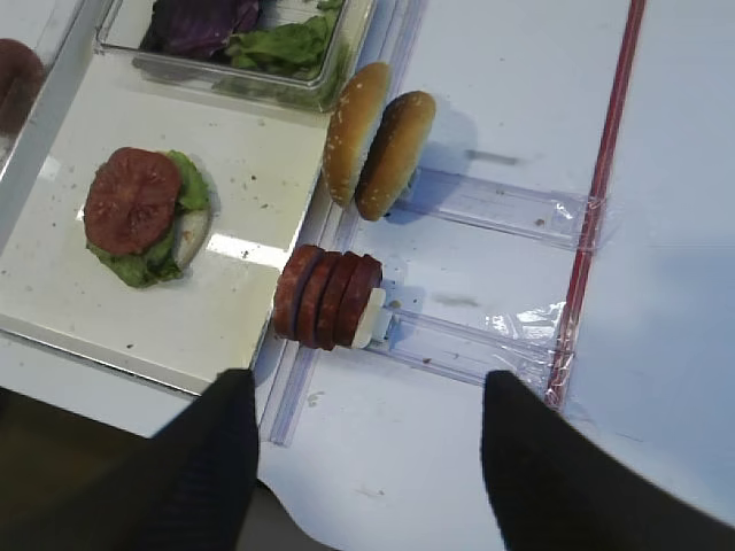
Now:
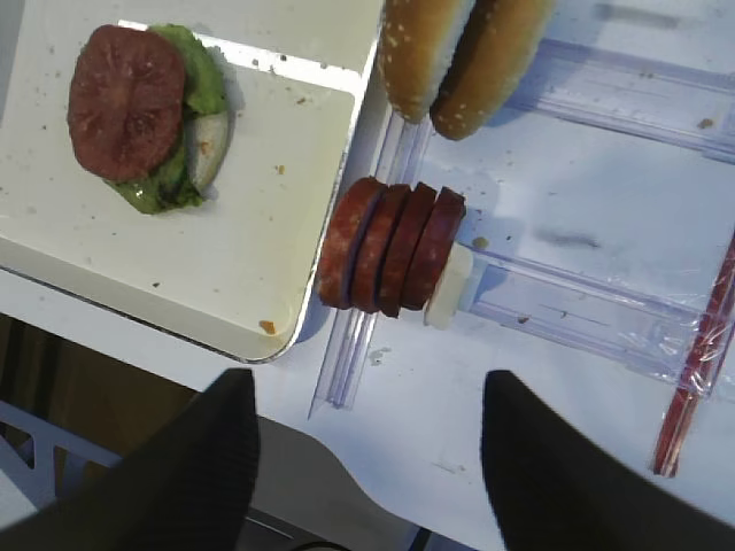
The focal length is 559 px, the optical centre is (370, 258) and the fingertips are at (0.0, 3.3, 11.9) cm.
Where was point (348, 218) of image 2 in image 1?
[297, 262]
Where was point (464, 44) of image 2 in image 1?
[375, 150]
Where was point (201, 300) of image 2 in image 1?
[168, 358]
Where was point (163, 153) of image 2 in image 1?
[155, 236]
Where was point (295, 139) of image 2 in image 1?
[258, 232]
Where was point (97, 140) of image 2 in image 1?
[106, 224]
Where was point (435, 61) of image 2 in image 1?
[357, 155]
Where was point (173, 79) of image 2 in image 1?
[171, 185]
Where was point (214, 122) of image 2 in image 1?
[197, 217]
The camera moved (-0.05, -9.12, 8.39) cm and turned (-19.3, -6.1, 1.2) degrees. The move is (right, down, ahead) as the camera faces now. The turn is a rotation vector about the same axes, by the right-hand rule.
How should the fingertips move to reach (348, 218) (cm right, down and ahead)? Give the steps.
Same point in image 1: (297, 262)
Lens distortion: small
Without the rotation = (297, 262) rotated by (19.3, 6.1, -1.2) degrees = (353, 68)
Parallax in y = 68 − 218 = -150 px
Pixels from centre = 68 − 258 = -190 px
Depth = (focal length × move down − pixels from centre × move ahead) / parallax = (559 × (-9.12) − (-190) × 8.39) / (-150) = (-5098.08 − (-1594.1)) / (-150) = -3503.98 / (-150) = 23.4 cm
Right of the camera = (x − centre x) × depth / focal length = (348 − 370) × 23.4 / 559 = -0.9 cm
Down from the camera = (y − centre y) × depth / focal length = (218 − 258) × 23.4 / 559 = -1.7 cm
From the fingertips = (right, down, depth) − fingertips = (-0.9, -1.7, 23.4) − (0.0, 3.3, 11.9) = (-0.9, -5.0, 11.5) cm
Between the fingers? no
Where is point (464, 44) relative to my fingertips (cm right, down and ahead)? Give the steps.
Same point in image 1: (375, 150)
Lens distortion: small
Without the rotation = (375, 150) rotated by (19.3, 6.1, -1.2) degrees = (435, -70)
Parallax in y = -70 − 44 = -114 px
Pixels from centre = -70 − 258 = -328 px
Depth = (focal length × move down − pixels from centre × move ahead) / parallax = (559 × (-9.12) − (-328) × 8.39) / (-114) = (-5098.08 − (-2751.92)) / (-114) = -2346.16 / (-114) = 20.6 cm
Right of the camera = (x − centre x) × depth / focal length = (464 − 370) × 20.6 / 559 = 3.5 cm
Down from the camera = (y − centre y) × depth / focal length = (44 − 258) × 20.6 / 559 = -7.9 cm
From the fingertips = (right, down, depth) − fingertips = (3.5, -7.9, 20.6) − (0.0, 3.3, 11.9) = (3.5, -11.2, 8.7) cm
Between the fingers? no
